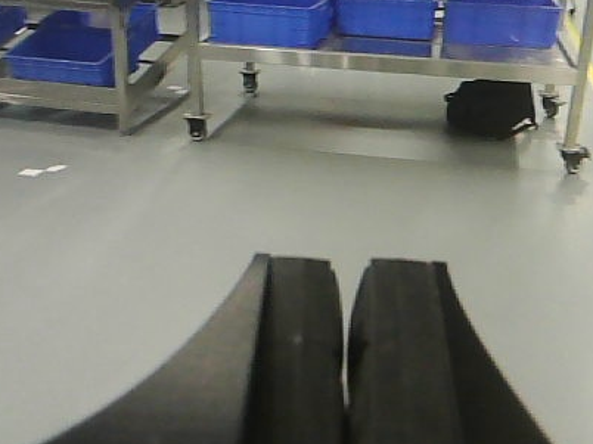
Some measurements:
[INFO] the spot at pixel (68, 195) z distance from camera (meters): 2.28
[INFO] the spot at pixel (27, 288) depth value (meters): 1.82
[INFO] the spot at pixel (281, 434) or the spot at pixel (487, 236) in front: spot at pixel (281, 434)
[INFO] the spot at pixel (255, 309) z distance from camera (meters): 0.10
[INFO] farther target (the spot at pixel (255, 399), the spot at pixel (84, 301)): spot at pixel (84, 301)
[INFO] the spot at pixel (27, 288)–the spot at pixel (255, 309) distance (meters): 1.84
